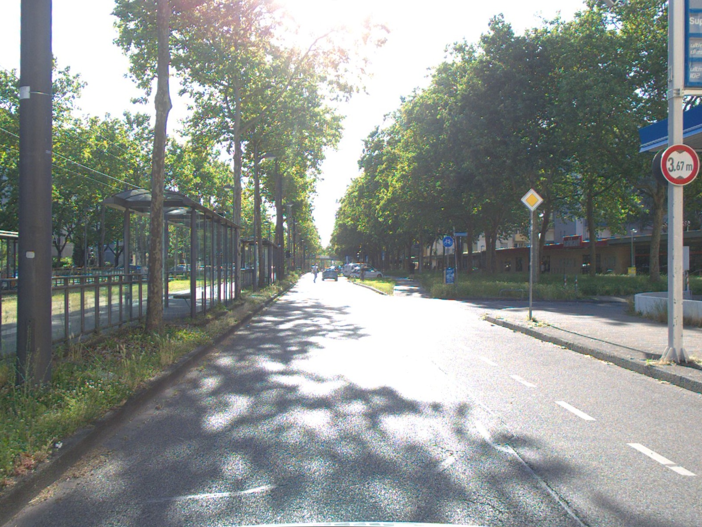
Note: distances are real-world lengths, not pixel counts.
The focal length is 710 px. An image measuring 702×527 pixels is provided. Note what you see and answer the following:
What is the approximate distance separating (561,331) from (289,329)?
626 cm

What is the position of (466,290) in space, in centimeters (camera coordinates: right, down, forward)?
(580, 132, 3577)

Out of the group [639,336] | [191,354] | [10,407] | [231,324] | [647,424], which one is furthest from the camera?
[231,324]

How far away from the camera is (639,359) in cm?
1112

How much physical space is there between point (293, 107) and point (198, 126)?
4.91 meters

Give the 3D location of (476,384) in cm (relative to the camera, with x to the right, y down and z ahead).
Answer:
(167, 153, 950)

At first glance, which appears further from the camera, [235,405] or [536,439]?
[235,405]

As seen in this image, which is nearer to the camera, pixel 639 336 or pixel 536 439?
pixel 536 439

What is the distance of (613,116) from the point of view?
35291mm

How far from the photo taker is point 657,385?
966 cm

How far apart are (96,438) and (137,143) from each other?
158 ft

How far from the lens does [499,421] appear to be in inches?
290

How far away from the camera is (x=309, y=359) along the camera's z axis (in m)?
11.7

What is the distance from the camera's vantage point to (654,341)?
13368 millimetres

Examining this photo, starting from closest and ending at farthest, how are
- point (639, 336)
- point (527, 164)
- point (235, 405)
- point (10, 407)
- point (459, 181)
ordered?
point (10, 407)
point (235, 405)
point (639, 336)
point (527, 164)
point (459, 181)

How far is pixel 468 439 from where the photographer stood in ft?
21.3

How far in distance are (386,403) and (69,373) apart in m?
3.64

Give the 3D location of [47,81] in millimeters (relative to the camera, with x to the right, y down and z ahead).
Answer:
(-2997, -1712, 6910)

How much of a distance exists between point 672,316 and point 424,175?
35.1 meters

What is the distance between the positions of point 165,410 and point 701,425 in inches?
216

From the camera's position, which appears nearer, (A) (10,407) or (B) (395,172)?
(A) (10,407)

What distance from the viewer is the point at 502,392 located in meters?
8.91

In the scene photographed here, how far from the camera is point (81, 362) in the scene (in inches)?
353
